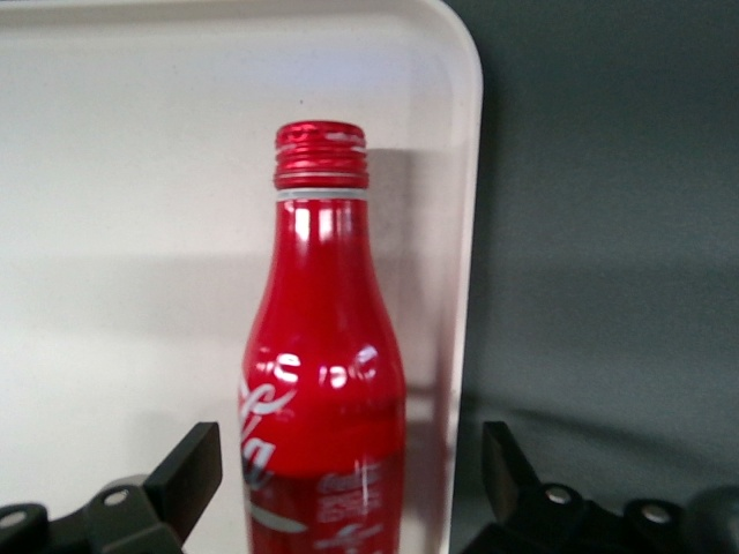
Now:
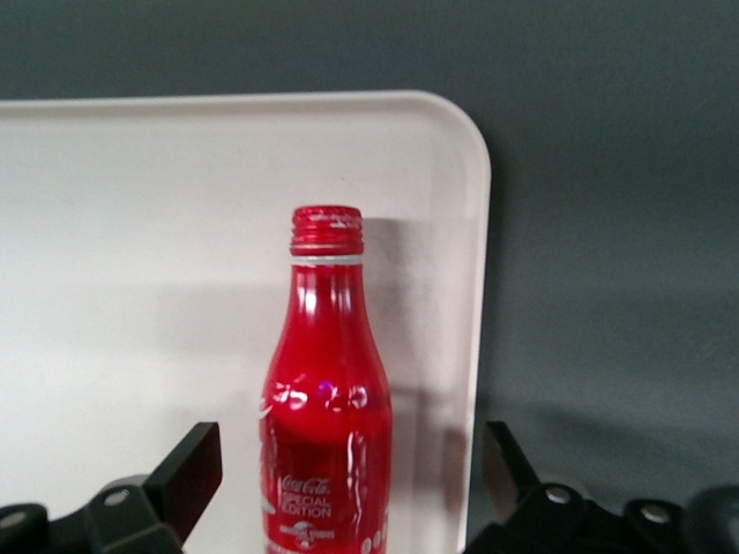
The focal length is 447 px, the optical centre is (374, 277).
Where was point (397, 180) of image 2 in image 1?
[368, 100]
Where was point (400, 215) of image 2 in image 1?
[371, 144]
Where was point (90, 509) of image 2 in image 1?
on the gripper
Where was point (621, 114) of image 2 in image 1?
[648, 11]
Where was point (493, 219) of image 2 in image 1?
[485, 148]
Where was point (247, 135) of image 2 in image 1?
[184, 48]
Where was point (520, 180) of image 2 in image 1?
[518, 99]
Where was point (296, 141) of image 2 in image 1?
[243, 54]
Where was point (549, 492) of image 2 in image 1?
on the gripper
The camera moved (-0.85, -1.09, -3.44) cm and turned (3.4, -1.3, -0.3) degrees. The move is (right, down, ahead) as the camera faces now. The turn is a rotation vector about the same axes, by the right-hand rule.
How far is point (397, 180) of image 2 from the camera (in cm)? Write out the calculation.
Match in image 1: (368, 100)
Lens distortion: small
With the camera's turn undone = (368, 100) rotated by (-3.4, 1.3, 0.3) degrees = (379, 130)
Shift in y = 130 - 180 = -50 px
Pixels from centre = 130 - 277 = -147 px
Depth = (focal length × move down - pixels from centre × move ahead) / shift = (447 × (-1.09) - (-147) × (-3.44)) / (-50) = (-487.23 - 505.68) / (-50) = -992.91 / (-50) = 19.9 cm
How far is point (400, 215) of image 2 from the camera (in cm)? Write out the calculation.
Match in image 1: (371, 144)
Lens distortion: small
With the camera's turn undone = (371, 144) rotated by (-3.4, 1.3, 0.3) degrees = (382, 172)
Shift in y = 172 - 215 = -43 px
Pixels from centre = 172 - 277 = -105 px
Depth = (focal length × move down - pixels from centre × move ahead) / shift = (447 × (-1.09) - (-105) × (-3.44)) / (-43) = (-487.23 - 361.2) / (-43) = -848.43 / (-43) = 19.7 cm
